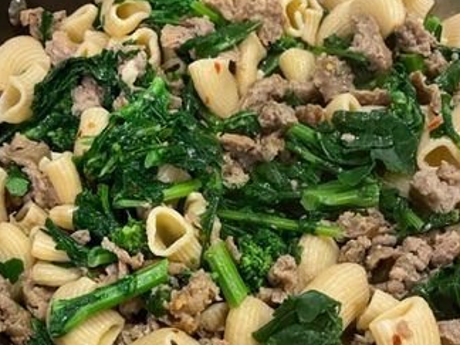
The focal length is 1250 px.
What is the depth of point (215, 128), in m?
0.635
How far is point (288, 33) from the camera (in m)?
0.672
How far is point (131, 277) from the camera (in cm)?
57.3
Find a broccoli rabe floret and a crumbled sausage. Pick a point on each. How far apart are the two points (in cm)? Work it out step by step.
Broccoli rabe floret: at (259, 254), depth ≈ 58.3 cm
Crumbled sausage: at (2, 305), depth ≈ 56.9 cm
Offset across the image ≈ 11.9 cm
Depth offset = 58.3 - 56.9 = 1.4 cm
Total distance = √(offset across the image² + depth offset²) = √(11.9² + 1.4²) = 12.0 cm
